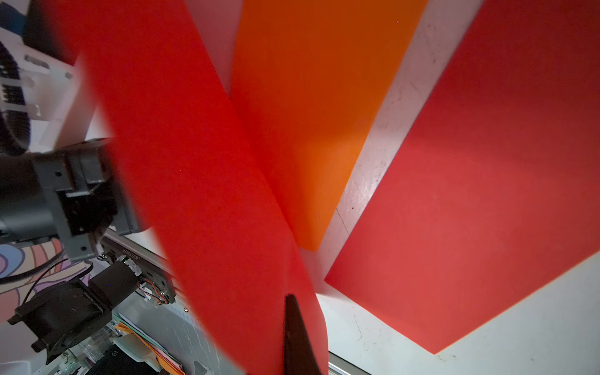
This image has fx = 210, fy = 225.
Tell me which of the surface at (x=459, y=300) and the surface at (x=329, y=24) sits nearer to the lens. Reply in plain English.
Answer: That would be the surface at (x=329, y=24).
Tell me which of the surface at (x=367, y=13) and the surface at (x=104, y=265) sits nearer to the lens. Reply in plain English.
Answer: That would be the surface at (x=367, y=13).
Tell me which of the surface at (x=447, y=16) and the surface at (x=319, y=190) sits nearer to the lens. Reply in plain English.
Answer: That would be the surface at (x=447, y=16).
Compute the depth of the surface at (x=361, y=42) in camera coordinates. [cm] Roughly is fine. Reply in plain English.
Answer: It's about 12 cm away.
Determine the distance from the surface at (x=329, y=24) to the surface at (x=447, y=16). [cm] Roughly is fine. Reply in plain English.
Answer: I'd say 6 cm.
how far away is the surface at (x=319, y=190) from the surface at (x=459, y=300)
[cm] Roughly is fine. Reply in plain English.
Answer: About 13 cm.
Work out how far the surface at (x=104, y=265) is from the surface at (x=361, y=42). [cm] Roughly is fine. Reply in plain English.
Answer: About 57 cm, straight-line.
